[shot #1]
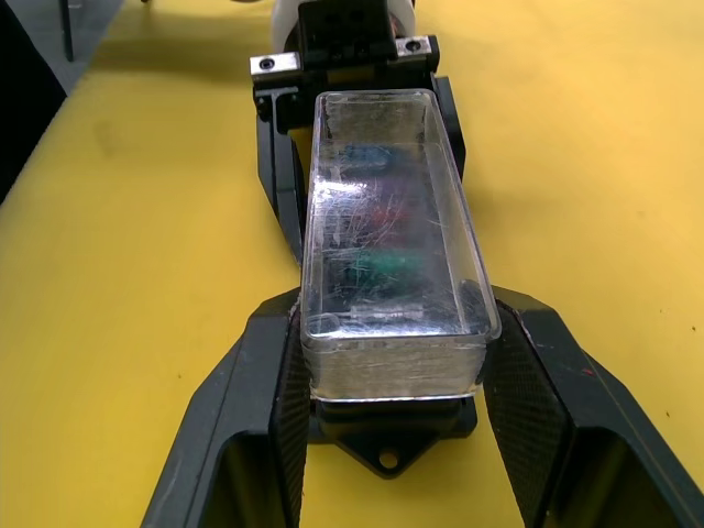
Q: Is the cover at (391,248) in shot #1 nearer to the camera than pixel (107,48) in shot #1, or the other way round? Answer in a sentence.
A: Of pixel (107,48) in shot #1 and the cover at (391,248) in shot #1, the one in front from the camera's view is the cover at (391,248) in shot #1.
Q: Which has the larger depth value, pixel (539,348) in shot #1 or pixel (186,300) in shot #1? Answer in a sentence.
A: Measured from the camera, the farther of pixel (539,348) in shot #1 and pixel (186,300) in shot #1 is pixel (186,300) in shot #1.
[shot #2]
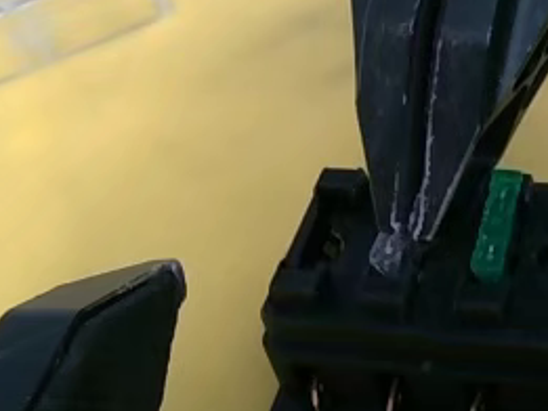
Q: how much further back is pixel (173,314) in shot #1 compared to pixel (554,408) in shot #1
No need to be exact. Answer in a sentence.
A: The depth offset of pixel (173,314) in shot #1 relative to pixel (554,408) in shot #1 is 9 centimeters.
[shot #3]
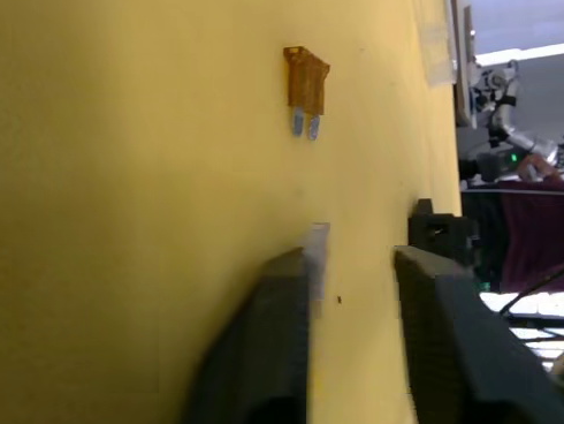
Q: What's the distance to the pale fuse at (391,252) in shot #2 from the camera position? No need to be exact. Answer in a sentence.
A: From where the picture was taken, the pale fuse at (391,252) in shot #2 is about 13 centimeters away.
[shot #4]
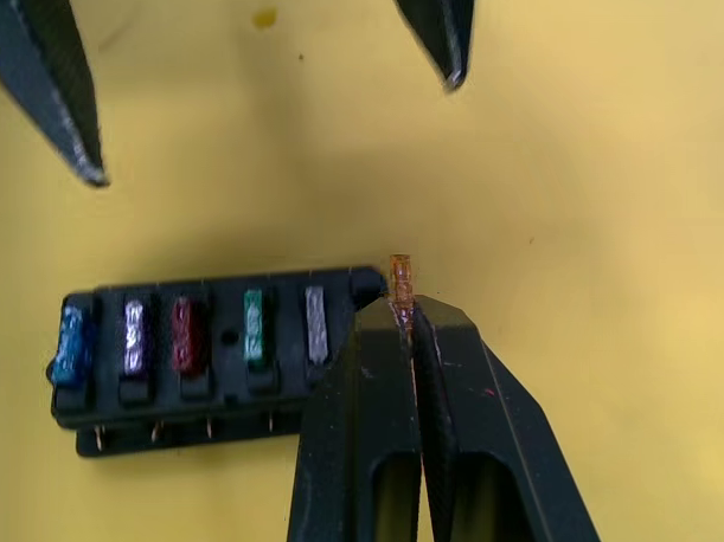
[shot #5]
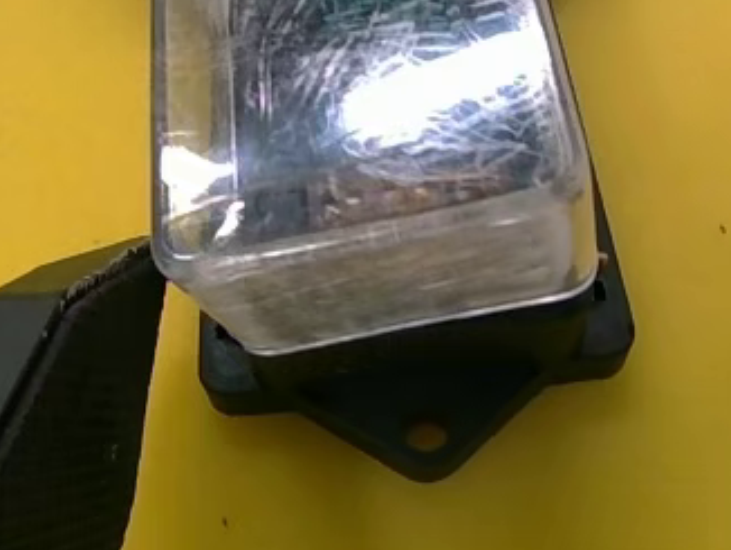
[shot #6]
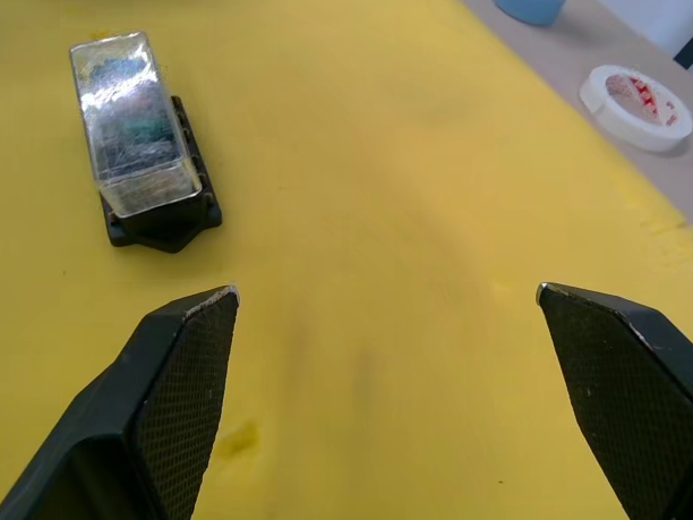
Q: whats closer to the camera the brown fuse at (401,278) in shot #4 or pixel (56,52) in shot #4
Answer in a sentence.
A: Measured from the camera, the closer of the brown fuse at (401,278) in shot #4 and pixel (56,52) in shot #4 is pixel (56,52) in shot #4.
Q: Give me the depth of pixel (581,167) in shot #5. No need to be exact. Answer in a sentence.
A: The distance between the lens and pixel (581,167) in shot #5 is 8 centimeters.
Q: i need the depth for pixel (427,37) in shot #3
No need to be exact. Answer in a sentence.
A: The z-distance from the camera to pixel (427,37) in shot #3 is 33 centimeters.
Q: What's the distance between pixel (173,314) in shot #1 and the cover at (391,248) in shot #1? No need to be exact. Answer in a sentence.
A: A string stretched from pixel (173,314) in shot #1 to the cover at (391,248) in shot #1 would measure 9 centimeters.
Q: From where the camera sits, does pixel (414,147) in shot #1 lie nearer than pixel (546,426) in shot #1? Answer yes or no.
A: no
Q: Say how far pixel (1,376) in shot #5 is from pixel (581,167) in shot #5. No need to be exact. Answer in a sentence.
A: The real-world distance between pixel (1,376) in shot #5 and pixel (581,167) in shot #5 is approximately 5 centimeters.
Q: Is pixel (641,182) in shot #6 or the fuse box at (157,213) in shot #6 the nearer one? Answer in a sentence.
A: Looking at pixel (641,182) in shot #6 and the fuse box at (157,213) in shot #6, what sits nearer the lens is the fuse box at (157,213) in shot #6.
